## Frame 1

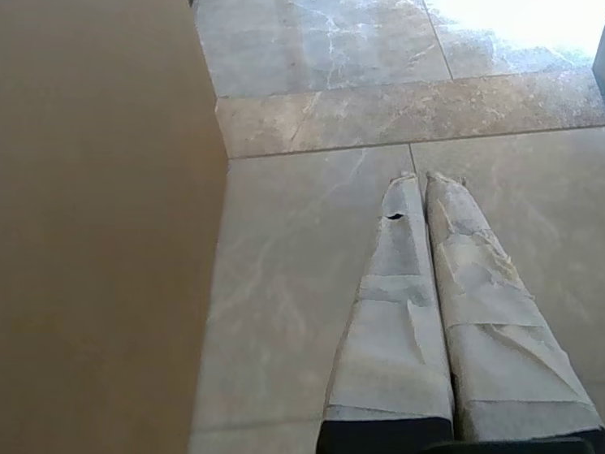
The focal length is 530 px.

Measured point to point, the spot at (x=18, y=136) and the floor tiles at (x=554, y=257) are 32 inches apart.
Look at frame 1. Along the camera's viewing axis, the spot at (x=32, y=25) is 19 inches out.
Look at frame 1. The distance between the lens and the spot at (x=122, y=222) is 25 inches.
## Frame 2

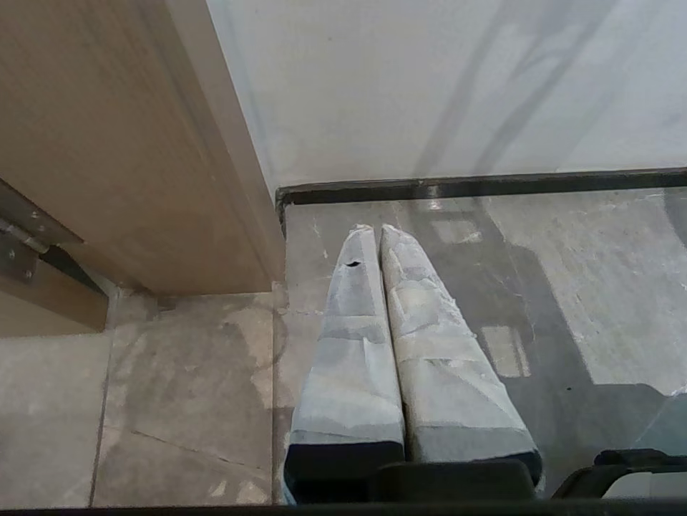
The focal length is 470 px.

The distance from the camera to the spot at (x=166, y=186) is 16 inches.
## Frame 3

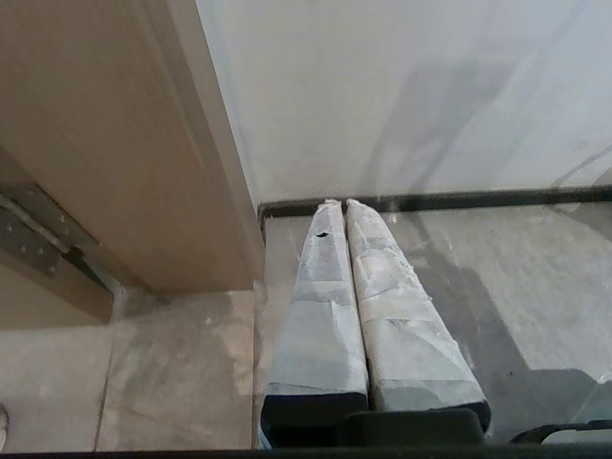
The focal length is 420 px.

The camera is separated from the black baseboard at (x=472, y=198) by 32 inches.
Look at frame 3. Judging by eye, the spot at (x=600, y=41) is 20 inches from the camera.
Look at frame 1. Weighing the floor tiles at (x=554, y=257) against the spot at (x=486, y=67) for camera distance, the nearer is the floor tiles at (x=554, y=257).
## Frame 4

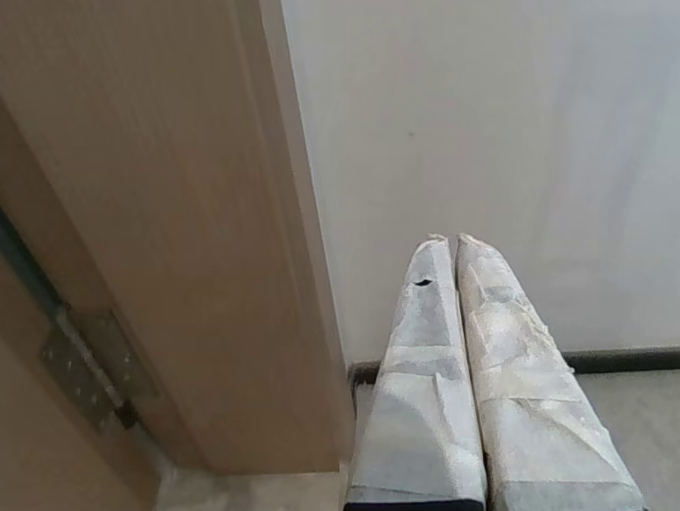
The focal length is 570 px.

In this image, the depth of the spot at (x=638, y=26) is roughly 21 inches.
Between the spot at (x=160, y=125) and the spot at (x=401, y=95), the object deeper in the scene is the spot at (x=401, y=95).
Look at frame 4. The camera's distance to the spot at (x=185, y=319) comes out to 23 inches.
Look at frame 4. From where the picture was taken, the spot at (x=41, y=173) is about 20 inches away.
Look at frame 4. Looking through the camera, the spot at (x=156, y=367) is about 26 inches away.
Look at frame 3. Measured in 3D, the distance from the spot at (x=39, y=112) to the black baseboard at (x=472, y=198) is 28 inches.
